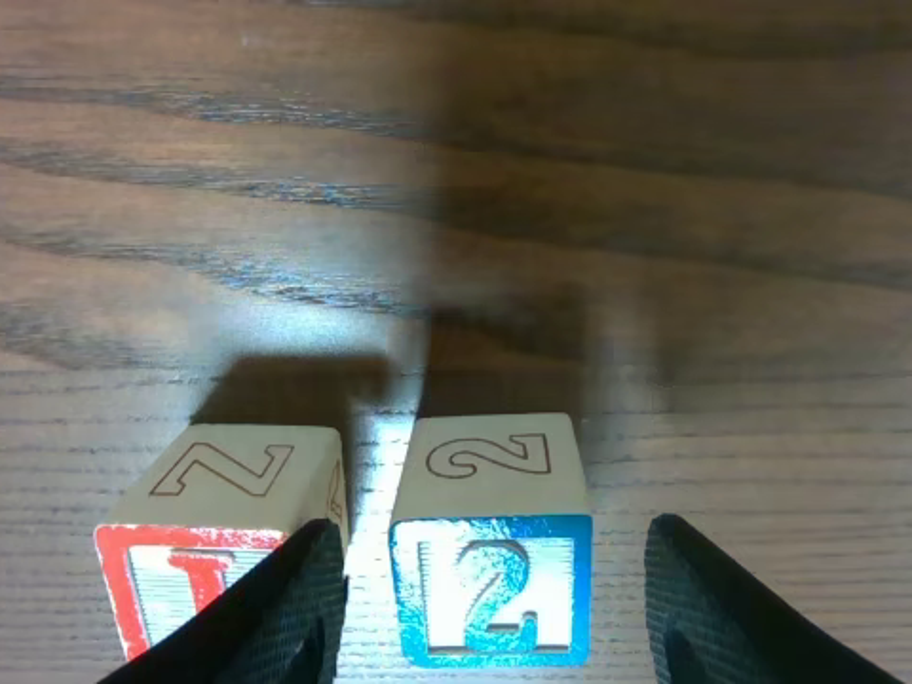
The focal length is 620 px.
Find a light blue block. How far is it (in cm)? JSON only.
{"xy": [494, 582], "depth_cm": 9.1}
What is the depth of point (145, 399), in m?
0.115
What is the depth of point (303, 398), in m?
0.115
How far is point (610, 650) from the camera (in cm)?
13.6
